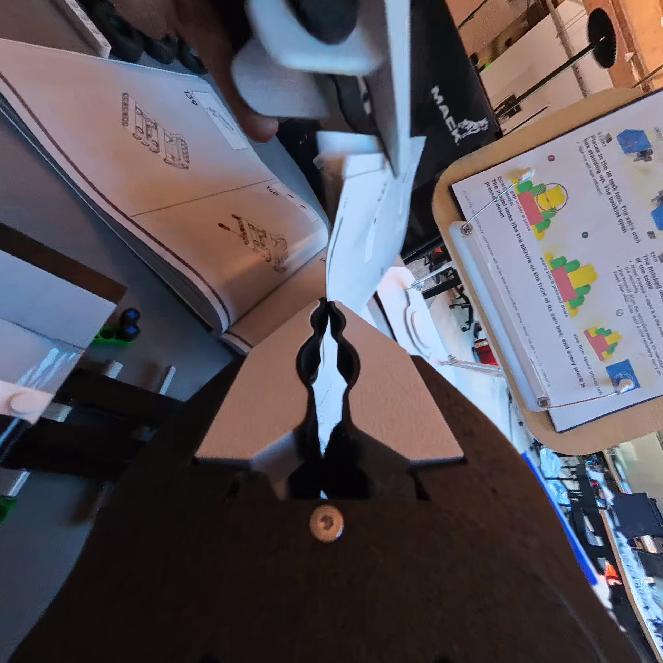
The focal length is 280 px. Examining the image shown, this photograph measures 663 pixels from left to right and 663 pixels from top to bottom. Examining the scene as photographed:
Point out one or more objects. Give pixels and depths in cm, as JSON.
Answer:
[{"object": "black lego box", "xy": [448, 107], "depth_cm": 27.1}, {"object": "open instruction booklet", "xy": [161, 161], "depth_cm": 19.4}, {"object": "printed sheet", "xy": [556, 269], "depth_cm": 28.9}]

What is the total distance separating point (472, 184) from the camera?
294 mm

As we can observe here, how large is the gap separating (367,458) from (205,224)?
0.608 ft

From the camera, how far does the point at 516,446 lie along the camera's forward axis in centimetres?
340.5

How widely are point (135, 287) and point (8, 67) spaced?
0.403ft

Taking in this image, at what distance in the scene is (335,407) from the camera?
0.787ft

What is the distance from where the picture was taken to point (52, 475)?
11.1 cm

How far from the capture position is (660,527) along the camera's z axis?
2.438 m

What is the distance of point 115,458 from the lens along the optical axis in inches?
4.67

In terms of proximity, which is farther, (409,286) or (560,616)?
(409,286)

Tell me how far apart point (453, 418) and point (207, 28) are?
0.564 ft

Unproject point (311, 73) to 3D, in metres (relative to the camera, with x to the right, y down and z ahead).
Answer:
(-0.009, -0.115, 0.124)

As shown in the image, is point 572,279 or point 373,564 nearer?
point 373,564

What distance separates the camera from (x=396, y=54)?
0.342 ft

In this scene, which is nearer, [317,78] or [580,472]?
[317,78]

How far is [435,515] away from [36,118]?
0.797 feet

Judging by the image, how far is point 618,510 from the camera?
2.644 meters

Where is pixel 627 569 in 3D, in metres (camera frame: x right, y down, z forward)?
(2.176, 1.753, 2.045)
